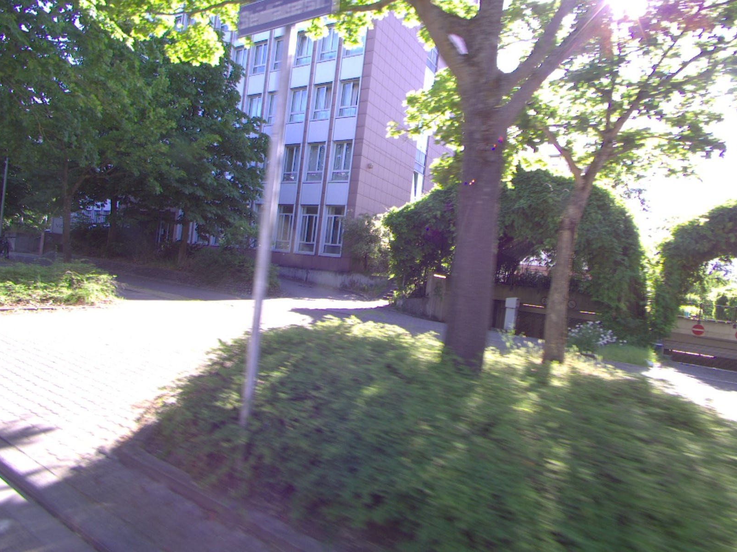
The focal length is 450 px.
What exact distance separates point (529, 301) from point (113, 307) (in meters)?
22.2

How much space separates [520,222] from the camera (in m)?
15.8

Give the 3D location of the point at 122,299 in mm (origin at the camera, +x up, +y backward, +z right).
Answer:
(-564, -11197, -5959)

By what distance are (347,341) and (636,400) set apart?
264 cm

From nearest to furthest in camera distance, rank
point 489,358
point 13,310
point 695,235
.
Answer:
point 489,358 < point 13,310 < point 695,235

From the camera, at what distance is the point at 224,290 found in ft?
56.7

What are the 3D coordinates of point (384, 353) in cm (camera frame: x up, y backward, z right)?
(-69, -415, 15)

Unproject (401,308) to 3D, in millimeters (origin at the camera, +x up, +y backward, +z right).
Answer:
(-1293, -18482, 1373)

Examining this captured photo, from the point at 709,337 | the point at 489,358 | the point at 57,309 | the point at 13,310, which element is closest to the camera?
the point at 489,358

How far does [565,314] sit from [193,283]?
14932 millimetres

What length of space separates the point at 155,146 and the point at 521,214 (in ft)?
46.7

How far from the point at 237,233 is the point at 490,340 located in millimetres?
15734

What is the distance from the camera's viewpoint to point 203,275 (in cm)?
1865

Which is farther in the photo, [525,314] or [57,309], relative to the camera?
[525,314]

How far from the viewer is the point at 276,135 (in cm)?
285

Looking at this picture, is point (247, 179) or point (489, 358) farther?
point (247, 179)

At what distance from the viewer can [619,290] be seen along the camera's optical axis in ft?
47.0

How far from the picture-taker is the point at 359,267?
2541 centimetres

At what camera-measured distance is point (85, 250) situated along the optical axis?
80.1 feet

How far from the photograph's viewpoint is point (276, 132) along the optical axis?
2877mm

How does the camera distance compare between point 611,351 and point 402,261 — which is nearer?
point 611,351

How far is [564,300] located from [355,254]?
50.3 ft

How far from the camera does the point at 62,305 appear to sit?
932cm
